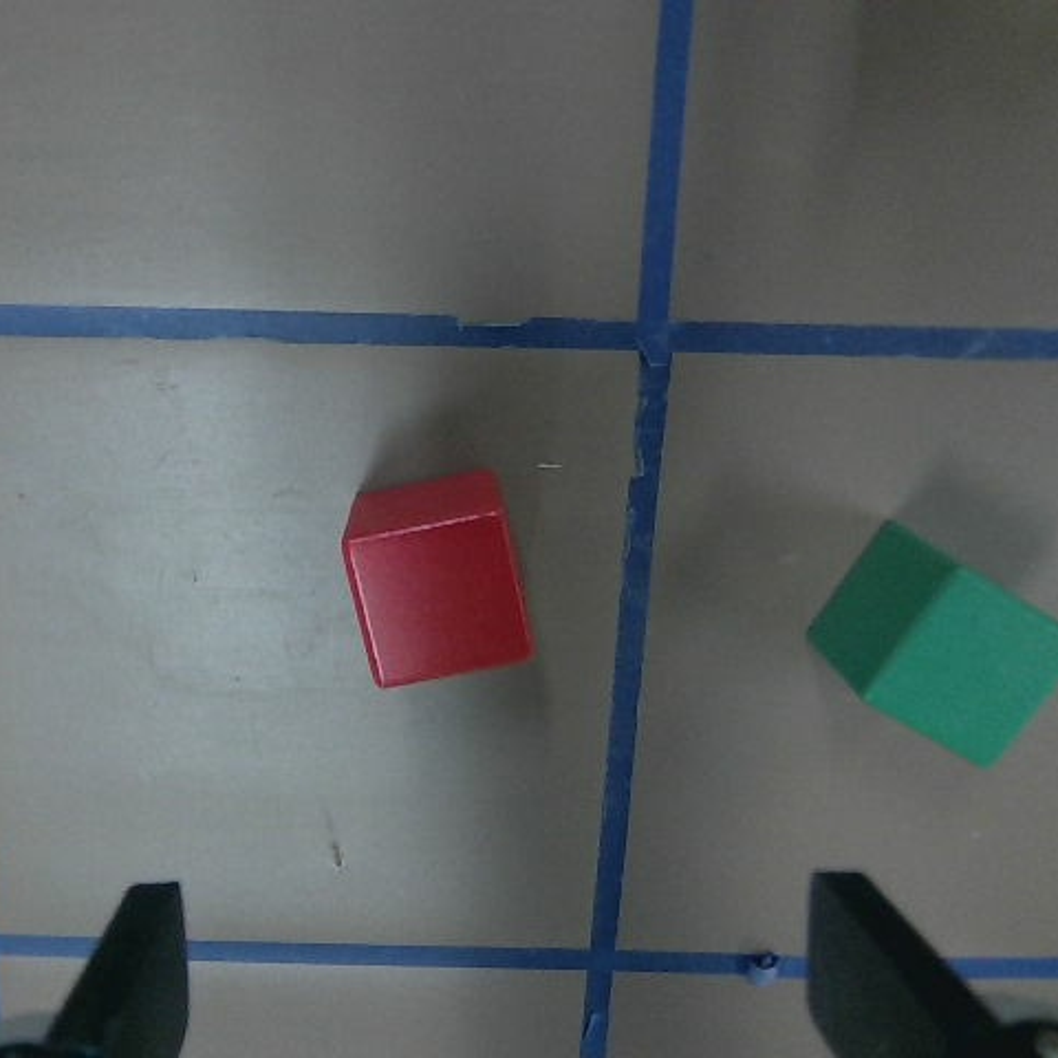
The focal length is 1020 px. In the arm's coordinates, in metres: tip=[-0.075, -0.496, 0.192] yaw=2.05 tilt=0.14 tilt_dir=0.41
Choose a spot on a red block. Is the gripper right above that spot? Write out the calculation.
Red block: pixel (430, 556)
Going straight down, the gripper lands at: (458, 607)
Error right in the image ≈ -0.008 m
Error up in the image ≈ 0.017 m
Image right, in the arm's axes = (cos(yaw), sin(yaw)) = (cos(2.05), sin(2.05)) = (-0.461, 0.887)
Image up, in the arm's axes = (-sin(yaw), cos(yaw)) = (-0.887, -0.461)
Move = error right * image right + error up * image up = -0.008 * (-0.461, 0.887) + 0.017 * (-0.887, -0.461) = (-0.011, -0.015) m
New position = tip + move = (-0.075, -0.496) + (-0.011, -0.015) = (-0.086, -0.511) m
Distance to move = sqrt((-0.011)^2 + (-0.015)^2) = 0.019 m
Lined up (within 0.02 m)? 0.019 < 0.02, so yes
